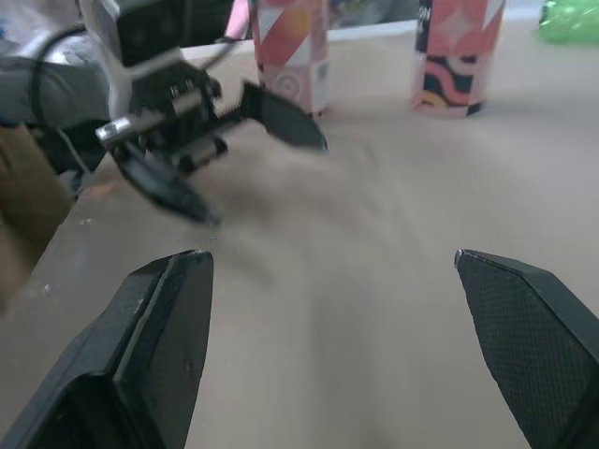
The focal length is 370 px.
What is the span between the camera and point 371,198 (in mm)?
235

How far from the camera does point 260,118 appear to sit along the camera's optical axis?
0.770 feet

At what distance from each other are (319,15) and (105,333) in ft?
0.999

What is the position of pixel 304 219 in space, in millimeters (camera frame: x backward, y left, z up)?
(-224, -3, 4)

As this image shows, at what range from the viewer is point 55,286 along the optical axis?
189 mm

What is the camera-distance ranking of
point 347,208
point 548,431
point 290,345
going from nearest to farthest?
1. point 548,431
2. point 290,345
3. point 347,208

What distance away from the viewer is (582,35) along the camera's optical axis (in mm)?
434

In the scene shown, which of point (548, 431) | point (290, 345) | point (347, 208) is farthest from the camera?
point (347, 208)

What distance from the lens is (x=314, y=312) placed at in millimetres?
168

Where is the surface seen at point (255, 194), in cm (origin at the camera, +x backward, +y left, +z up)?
(-25.0, 3.0, 2.2)

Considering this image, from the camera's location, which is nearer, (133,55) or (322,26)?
(133,55)

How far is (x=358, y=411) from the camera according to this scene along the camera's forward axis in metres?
0.129

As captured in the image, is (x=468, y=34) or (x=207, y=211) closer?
(x=207, y=211)

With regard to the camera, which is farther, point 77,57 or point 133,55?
point 77,57

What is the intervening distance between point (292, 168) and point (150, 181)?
11.3cm

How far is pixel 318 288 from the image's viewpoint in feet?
0.589

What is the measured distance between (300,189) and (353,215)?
0.046 meters

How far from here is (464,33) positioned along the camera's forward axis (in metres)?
0.275

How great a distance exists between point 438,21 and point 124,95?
23.2 centimetres

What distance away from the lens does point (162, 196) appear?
18.7 centimetres

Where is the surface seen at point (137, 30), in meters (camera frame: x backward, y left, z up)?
(-0.179, 0.081, 0.097)

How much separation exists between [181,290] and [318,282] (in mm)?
118

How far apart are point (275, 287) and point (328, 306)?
28 millimetres
